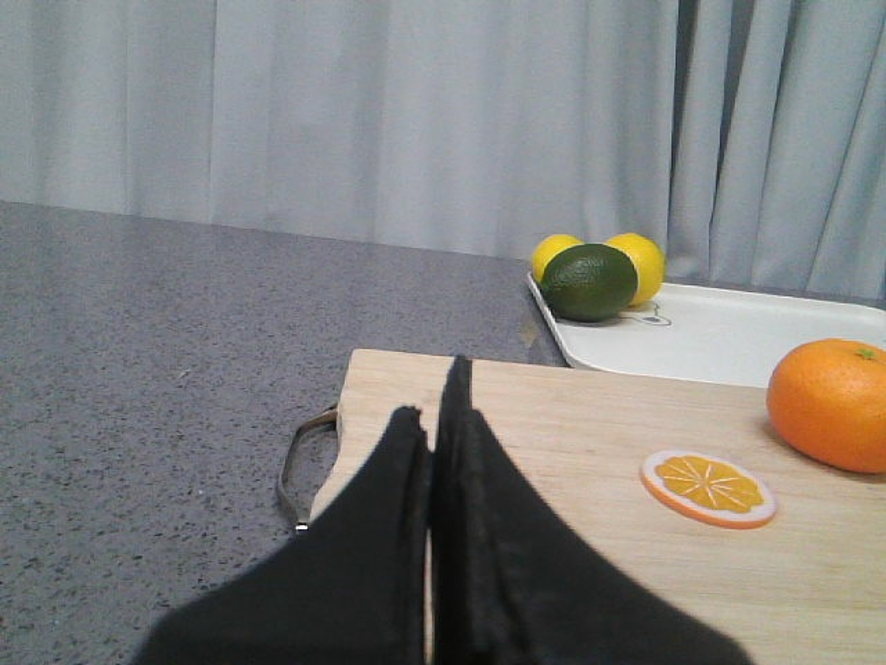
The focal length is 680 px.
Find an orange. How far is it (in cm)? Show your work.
Pixel: (825, 395)
Endpoints: (826, 340), (826, 463)
Size in the image = 463 - 340 = 123 px
Actual size: about 6.4 cm
Depth = focal length * actual size / size in the image = 680 * 6.4 / 123 = 35.4 cm
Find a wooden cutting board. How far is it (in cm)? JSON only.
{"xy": [795, 585], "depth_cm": 25.2}
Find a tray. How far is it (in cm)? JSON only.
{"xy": [697, 333], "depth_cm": 58.6}
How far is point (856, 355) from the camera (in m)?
0.35
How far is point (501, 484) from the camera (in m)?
0.09
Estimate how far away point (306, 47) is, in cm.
70.8
